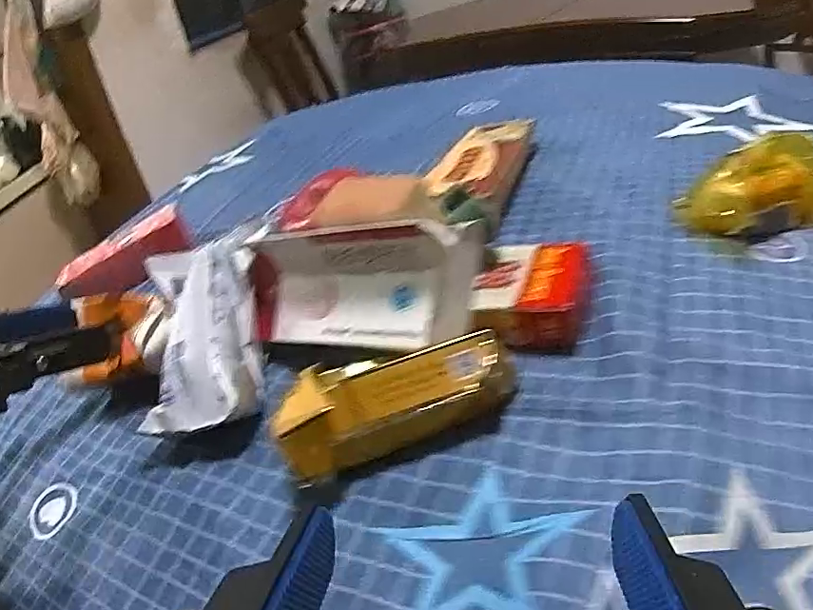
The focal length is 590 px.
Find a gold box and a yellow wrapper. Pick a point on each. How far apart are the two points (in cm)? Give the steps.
Gold box: pixel (399, 405), depth ~ 22.0 cm
Yellow wrapper: pixel (765, 186), depth ~ 28.1 cm
Difference across the image ~ 21.9 cm
Depth difference = 28.1 - 22.0 = 6.1 cm
Straight-line distance = sqrt(difference across the image**2 + depth difference**2) = sqrt(21.9**2 + 6.1**2) = 22.7 cm
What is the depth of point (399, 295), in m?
0.251
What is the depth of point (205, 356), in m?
0.263
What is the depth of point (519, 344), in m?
0.266
